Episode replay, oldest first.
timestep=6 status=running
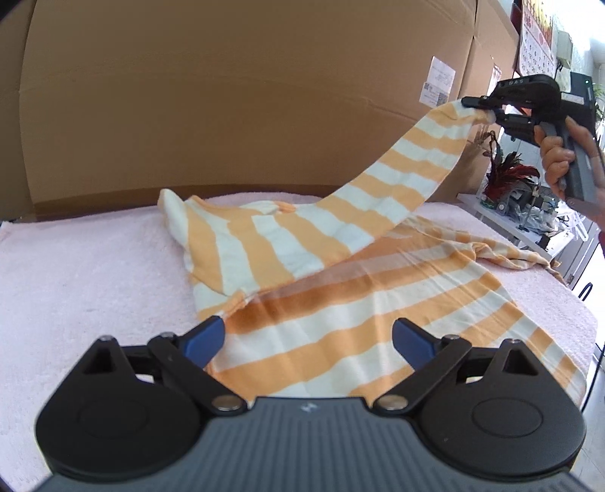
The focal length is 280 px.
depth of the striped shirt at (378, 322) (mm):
211
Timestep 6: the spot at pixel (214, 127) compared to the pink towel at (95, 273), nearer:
pink towel at (95, 273)
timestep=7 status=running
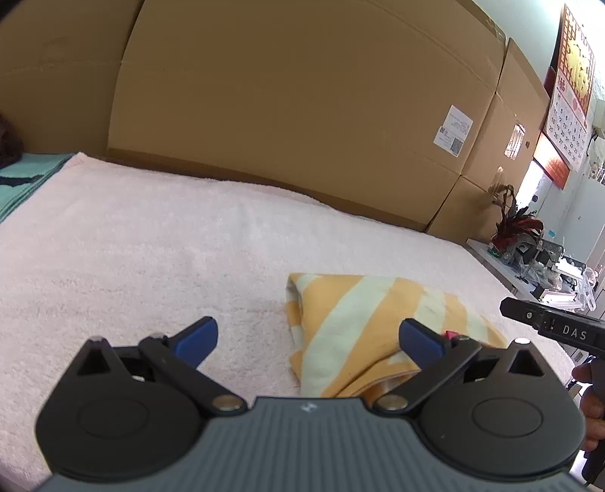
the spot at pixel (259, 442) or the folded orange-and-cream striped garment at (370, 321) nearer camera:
spot at pixel (259, 442)
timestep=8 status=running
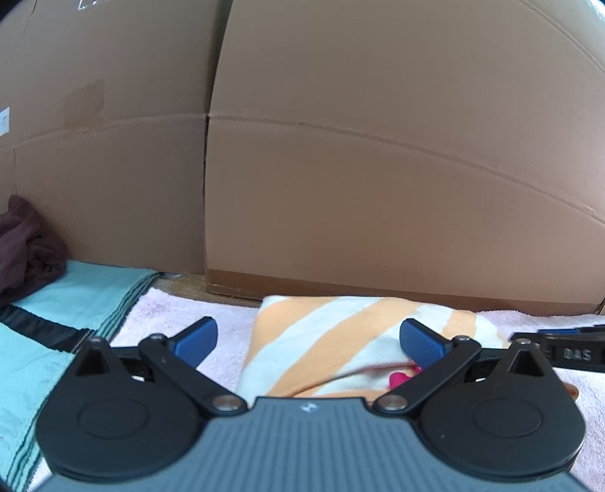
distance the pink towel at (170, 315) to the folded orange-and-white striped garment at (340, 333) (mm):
145
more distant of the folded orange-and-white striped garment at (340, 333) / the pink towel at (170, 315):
pink towel
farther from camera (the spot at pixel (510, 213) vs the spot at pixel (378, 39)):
spot at pixel (510, 213)
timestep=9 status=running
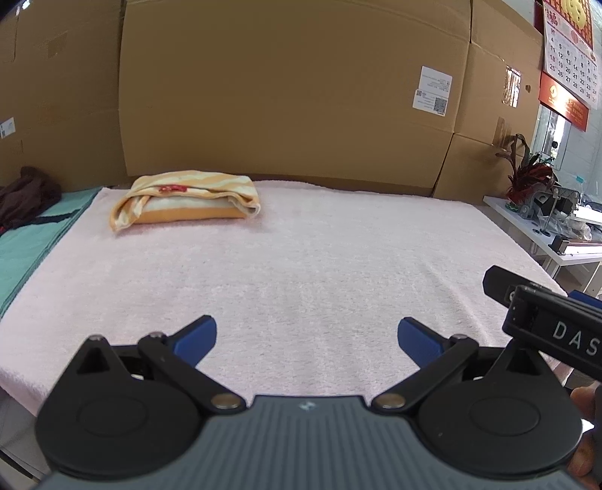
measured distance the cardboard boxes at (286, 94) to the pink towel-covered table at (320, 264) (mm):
306
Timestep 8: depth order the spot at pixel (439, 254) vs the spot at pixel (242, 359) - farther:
spot at pixel (439, 254)
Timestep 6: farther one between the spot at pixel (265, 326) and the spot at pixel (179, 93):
spot at pixel (179, 93)
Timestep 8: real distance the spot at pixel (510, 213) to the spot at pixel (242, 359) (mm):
276
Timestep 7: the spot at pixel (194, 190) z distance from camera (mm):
356
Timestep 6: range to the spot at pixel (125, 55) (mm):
189
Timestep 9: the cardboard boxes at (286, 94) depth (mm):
430
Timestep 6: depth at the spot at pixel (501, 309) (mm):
257
